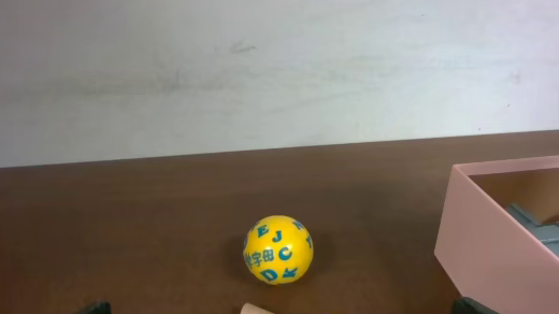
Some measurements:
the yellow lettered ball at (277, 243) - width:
6 centimeters
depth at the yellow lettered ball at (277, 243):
32 centimeters
